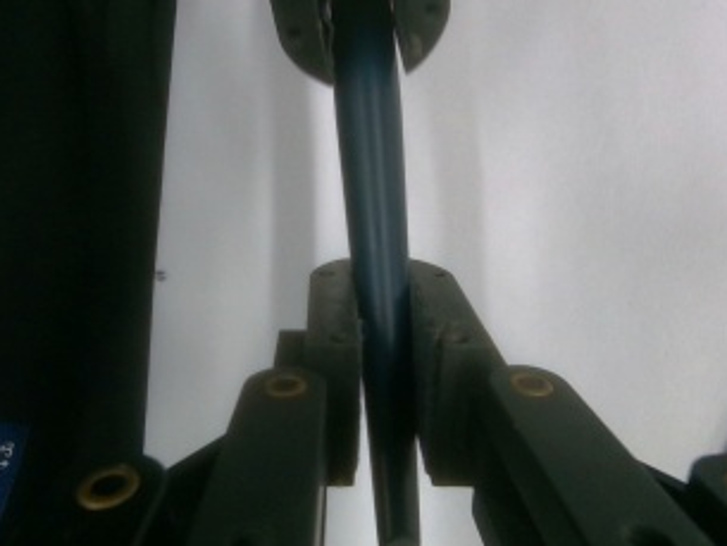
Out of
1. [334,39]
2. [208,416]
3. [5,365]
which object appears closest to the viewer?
[334,39]

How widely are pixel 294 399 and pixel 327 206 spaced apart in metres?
0.096

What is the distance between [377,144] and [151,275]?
0.344ft

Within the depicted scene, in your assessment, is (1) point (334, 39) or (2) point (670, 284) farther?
(2) point (670, 284)

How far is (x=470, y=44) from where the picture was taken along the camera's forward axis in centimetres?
16.7

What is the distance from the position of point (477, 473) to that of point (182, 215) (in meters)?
0.112

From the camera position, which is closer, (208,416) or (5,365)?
(208,416)

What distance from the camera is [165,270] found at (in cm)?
14.7

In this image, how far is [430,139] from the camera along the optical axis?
6.32 inches

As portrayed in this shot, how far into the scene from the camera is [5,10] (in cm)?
17.0

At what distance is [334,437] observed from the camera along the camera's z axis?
0.074m

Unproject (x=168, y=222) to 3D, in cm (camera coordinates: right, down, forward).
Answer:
(-5.8, -1.5, 14.9)

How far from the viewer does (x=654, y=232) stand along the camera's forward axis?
16.2 centimetres

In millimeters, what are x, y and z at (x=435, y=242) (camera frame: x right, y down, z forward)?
(21, -9, 155)

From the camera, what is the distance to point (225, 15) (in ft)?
0.529

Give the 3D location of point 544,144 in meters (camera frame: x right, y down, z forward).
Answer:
(0.056, -0.040, 0.163)

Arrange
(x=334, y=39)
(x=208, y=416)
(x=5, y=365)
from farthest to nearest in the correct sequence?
1. (x=5, y=365)
2. (x=208, y=416)
3. (x=334, y=39)

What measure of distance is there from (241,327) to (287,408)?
0.086 metres

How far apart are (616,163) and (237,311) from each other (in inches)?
4.87

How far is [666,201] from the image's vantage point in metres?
0.164

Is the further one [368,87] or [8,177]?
[8,177]

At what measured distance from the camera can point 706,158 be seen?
16.7 cm

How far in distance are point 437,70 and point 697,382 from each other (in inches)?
4.73
